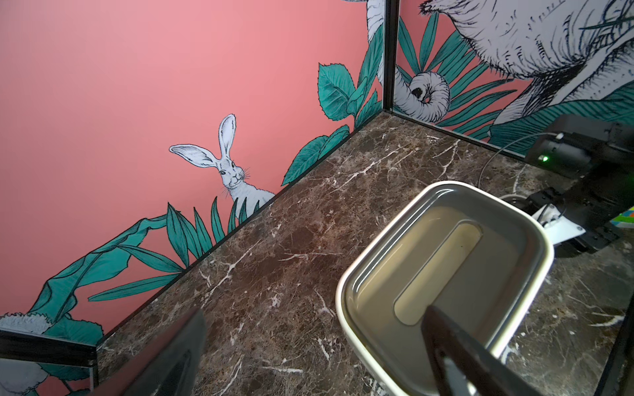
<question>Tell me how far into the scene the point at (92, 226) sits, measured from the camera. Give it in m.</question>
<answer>The point at (92, 226) is at a depth of 0.469 meters.</answer>
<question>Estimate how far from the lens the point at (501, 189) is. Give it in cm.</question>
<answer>The distance from the camera to the point at (501, 189) is 56.7 centimeters.</answer>
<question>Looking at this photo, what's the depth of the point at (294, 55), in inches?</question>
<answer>The z-distance from the camera to the point at (294, 55) is 22.9 inches.</answer>
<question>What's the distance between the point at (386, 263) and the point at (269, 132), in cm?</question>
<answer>In the real scene, the point at (386, 263) and the point at (269, 132) are separated by 51.3 centimeters, point to point.</answer>
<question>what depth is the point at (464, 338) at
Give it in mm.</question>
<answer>From the viewpoint of this photo, the point at (464, 338) is 73 millimeters away.</answer>
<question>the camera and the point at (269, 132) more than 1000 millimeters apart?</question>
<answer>no</answer>
